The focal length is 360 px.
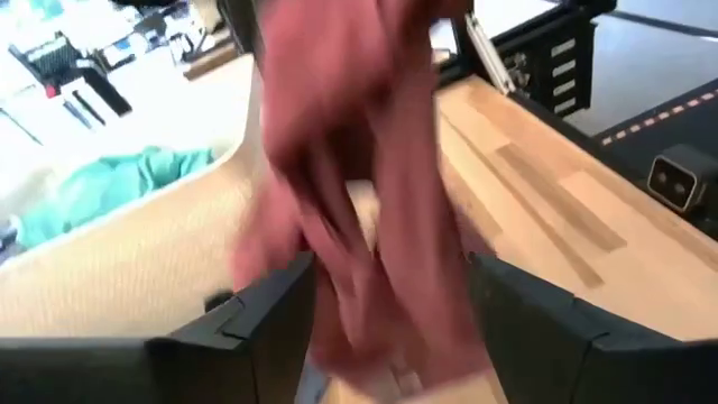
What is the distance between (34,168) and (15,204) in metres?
0.07

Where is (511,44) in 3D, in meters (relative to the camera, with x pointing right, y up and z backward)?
(0.273, 0.295, -0.662)

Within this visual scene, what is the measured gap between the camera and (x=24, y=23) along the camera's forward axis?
11.157 feet

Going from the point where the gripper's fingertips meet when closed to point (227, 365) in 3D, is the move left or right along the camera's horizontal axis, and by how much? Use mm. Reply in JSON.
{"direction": "left", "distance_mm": 29}

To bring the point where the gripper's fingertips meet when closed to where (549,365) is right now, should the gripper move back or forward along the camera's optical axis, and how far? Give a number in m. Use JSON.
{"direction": "back", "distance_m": 0.041}

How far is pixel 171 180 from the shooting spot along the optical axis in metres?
0.48

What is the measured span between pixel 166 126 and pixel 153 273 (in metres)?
0.29

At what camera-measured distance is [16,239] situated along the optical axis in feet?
1.49

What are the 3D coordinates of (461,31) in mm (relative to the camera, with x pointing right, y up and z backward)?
(180, 314, -653)

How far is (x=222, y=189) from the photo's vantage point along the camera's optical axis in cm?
29.4

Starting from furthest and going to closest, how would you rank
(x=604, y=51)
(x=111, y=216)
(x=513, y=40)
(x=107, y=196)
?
(x=604, y=51)
(x=513, y=40)
(x=107, y=196)
(x=111, y=216)

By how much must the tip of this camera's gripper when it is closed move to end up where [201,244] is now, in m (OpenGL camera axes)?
(-0.155, -0.016, -0.217)

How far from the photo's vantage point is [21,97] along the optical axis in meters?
3.53

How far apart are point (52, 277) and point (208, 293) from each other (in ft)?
0.42

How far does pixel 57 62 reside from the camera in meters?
3.48

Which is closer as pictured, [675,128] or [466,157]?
[466,157]

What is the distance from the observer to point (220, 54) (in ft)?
5.80

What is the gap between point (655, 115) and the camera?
4.850ft

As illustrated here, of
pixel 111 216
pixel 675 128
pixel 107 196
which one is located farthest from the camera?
pixel 675 128

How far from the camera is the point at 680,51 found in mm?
1670

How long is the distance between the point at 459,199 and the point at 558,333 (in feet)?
1.35

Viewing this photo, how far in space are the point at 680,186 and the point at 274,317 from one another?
400mm

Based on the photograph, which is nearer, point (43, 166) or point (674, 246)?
point (674, 246)

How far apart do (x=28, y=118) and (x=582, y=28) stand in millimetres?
4774

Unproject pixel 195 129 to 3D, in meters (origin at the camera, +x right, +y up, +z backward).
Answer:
(-0.250, 0.114, -0.543)

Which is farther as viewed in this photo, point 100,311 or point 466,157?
point 466,157

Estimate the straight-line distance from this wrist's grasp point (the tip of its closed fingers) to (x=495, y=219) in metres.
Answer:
0.34
